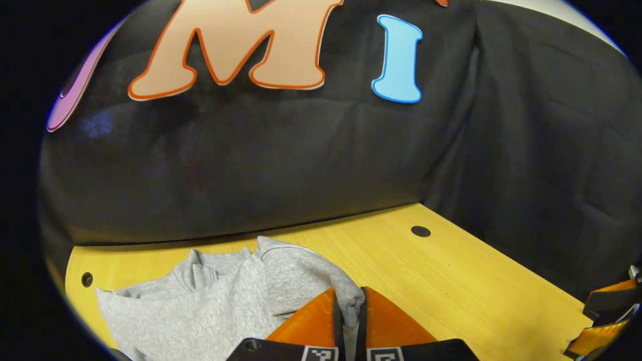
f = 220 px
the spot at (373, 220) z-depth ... 52 cm.
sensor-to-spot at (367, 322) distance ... 8 cm.
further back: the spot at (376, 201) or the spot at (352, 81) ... The spot at (376, 201).
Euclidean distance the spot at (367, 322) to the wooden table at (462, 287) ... 34 cm.
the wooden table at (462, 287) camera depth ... 29 cm.
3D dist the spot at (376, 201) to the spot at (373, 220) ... 6 cm.
